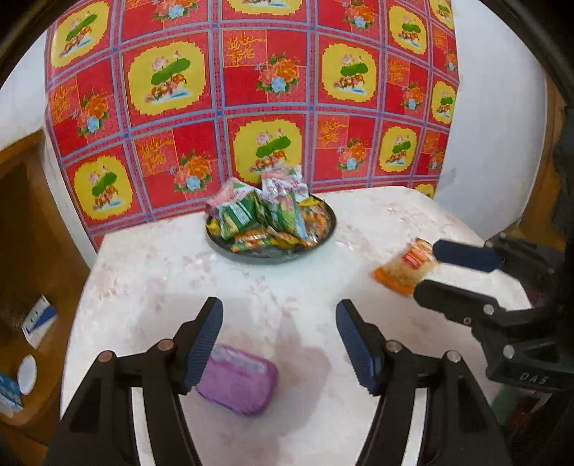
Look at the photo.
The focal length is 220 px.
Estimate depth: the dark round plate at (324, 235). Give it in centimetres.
25.7 cm
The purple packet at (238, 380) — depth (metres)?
0.133 m
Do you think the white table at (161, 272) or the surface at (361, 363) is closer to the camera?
the surface at (361, 363)
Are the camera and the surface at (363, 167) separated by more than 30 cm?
yes
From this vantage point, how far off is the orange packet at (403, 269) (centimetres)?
21.3 cm
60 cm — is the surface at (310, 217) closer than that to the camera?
yes
